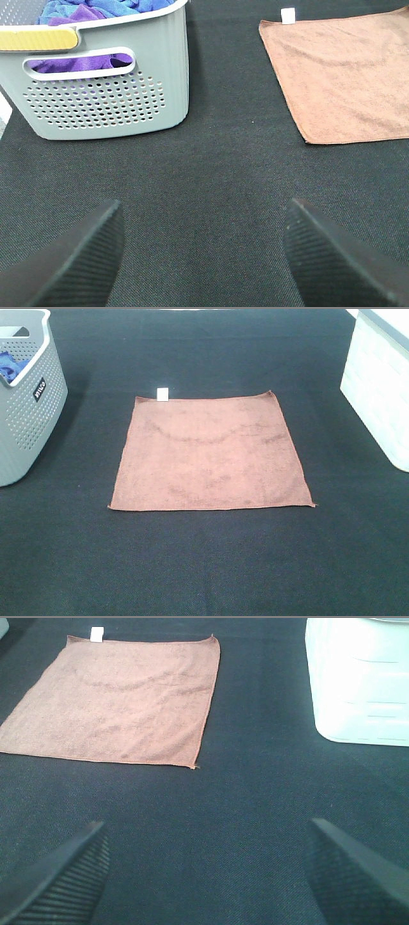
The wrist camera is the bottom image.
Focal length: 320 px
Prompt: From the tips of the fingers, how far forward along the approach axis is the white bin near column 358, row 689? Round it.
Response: about 29 cm

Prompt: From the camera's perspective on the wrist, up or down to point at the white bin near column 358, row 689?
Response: up

